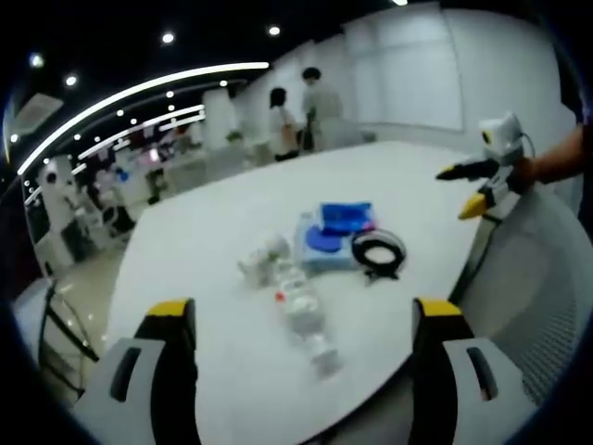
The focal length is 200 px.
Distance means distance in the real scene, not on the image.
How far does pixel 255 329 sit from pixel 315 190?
56.9 centimetres

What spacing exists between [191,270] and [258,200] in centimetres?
38.8

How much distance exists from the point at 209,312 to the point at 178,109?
21.345 ft

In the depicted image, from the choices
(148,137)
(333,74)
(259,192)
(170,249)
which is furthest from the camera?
(333,74)

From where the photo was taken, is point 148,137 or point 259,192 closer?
point 259,192

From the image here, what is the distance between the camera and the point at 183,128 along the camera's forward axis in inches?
183.10

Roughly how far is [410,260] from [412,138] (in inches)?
95.94

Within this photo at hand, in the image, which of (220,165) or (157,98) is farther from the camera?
(157,98)

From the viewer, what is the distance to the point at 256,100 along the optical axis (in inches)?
186.10

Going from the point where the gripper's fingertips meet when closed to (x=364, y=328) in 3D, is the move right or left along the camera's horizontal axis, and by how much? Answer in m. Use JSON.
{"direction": "right", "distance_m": 0.087}

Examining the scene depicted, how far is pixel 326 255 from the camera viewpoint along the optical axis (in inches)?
14.98

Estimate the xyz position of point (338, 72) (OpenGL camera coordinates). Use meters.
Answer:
(0.585, 2.419, -2.547)

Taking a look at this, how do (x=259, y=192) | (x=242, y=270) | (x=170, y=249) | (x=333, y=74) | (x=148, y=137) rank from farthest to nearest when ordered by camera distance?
(x=333, y=74) > (x=148, y=137) > (x=259, y=192) > (x=170, y=249) > (x=242, y=270)

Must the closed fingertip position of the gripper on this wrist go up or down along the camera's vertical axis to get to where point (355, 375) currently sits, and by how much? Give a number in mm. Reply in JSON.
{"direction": "down", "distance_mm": 133}

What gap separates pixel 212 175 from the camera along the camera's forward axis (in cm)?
149.3

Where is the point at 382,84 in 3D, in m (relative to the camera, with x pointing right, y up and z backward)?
(1.096, 1.869, -2.099)

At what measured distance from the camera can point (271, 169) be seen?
1186 millimetres

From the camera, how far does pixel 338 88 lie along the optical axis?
2696 millimetres

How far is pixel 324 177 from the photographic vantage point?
2.880 ft

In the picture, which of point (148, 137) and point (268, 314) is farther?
point (148, 137)

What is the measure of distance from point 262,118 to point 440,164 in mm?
4913

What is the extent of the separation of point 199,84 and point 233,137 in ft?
8.52

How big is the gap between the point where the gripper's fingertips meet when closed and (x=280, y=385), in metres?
0.16

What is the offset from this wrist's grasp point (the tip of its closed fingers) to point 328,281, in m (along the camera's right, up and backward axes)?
(0.046, -0.055, -0.202)

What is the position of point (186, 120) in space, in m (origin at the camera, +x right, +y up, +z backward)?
(-3.529, 3.023, -4.651)

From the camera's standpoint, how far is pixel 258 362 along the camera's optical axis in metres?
0.20

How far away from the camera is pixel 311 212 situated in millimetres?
530
